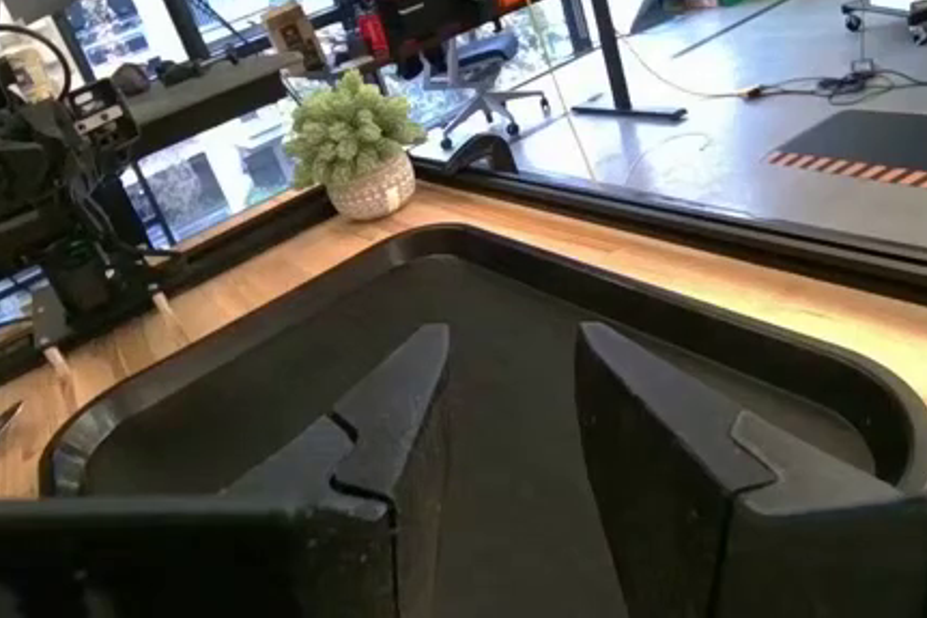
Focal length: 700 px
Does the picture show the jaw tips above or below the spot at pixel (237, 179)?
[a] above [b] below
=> b
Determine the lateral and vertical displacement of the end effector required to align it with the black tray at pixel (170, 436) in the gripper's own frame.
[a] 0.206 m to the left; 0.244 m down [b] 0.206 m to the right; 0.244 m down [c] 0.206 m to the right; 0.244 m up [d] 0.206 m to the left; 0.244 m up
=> a
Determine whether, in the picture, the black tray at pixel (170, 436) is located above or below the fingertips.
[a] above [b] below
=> b
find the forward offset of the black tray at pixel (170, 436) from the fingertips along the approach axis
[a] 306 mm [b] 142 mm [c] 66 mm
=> a
